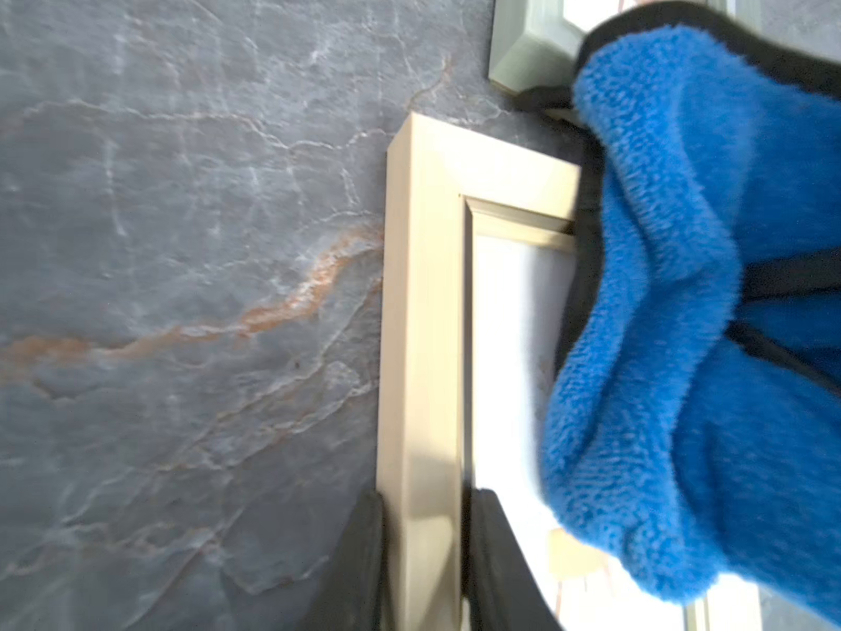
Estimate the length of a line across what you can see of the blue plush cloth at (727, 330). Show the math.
Actual size ≈ 12.5 cm
Opposite edges: (727, 52), (727, 570)
Size in pixels = 570 - 52 = 518 px
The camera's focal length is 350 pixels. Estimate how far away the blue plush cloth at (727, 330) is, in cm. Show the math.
Depth = focal length × actual size / size in pixels = 350 × 12.5 / 518 = 8.4 cm
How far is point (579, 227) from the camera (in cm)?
11.1
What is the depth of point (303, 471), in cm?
9.3
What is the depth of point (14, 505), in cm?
7.2
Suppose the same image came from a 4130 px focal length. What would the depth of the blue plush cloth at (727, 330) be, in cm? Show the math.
Depth = focal length × actual size / size in pixels = 4130 × 12.5 / 518 = 99.7 cm
